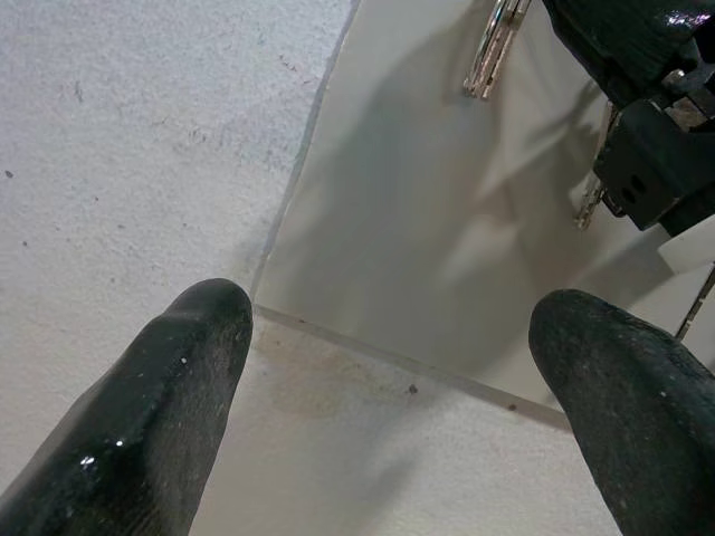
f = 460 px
Which would the camera see as farther away: the surface at column 463, row 298 or the surface at column 591, row 463?
the surface at column 463, row 298
i need the depth for the surface at column 99, row 365
22.4cm
How far is the surface at column 494, row 170 from where the picture was taken?
18.6cm
Measure the straight-line distance from the surface at column 591, row 463 to the surface at column 99, row 365.
22.4cm
